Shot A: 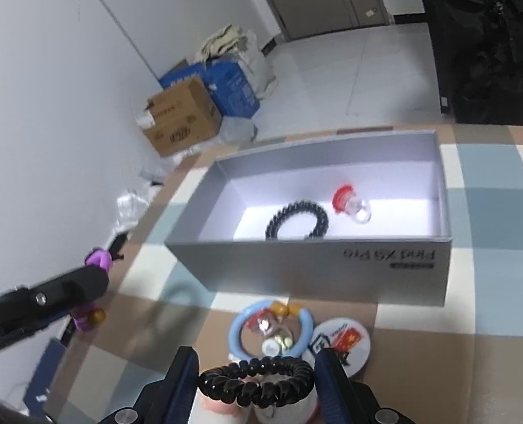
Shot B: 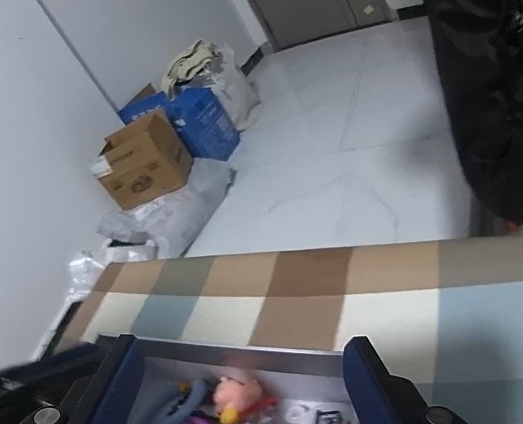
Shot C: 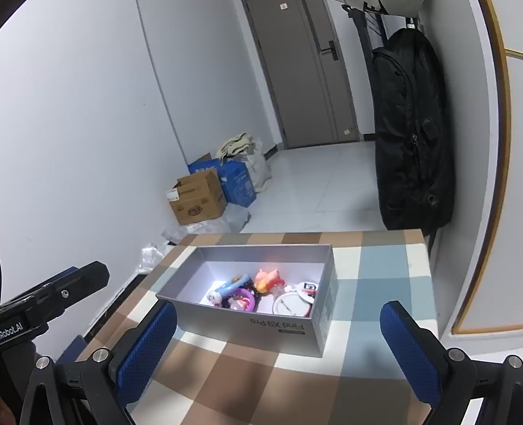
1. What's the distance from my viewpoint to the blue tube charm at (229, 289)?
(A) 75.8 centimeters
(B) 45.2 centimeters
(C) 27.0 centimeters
C
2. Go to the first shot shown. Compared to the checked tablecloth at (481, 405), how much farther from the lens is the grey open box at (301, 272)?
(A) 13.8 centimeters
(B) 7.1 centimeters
B
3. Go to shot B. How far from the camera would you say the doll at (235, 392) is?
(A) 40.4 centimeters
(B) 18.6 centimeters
B
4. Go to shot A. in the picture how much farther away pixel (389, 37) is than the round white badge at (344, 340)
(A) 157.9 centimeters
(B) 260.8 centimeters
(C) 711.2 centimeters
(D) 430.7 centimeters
A
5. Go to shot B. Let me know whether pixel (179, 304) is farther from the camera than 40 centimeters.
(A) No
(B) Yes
A
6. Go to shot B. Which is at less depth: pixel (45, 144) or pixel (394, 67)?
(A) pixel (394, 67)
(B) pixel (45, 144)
B
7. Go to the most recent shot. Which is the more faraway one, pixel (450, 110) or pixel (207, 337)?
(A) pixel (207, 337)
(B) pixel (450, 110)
B
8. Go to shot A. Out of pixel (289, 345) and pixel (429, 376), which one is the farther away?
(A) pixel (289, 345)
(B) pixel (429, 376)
A
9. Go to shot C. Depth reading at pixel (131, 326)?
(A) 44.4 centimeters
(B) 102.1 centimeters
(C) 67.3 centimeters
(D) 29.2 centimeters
D
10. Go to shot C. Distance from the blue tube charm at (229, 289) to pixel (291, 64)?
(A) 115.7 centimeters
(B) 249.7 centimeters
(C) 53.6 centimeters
B
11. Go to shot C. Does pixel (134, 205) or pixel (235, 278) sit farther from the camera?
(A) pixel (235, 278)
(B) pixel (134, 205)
B
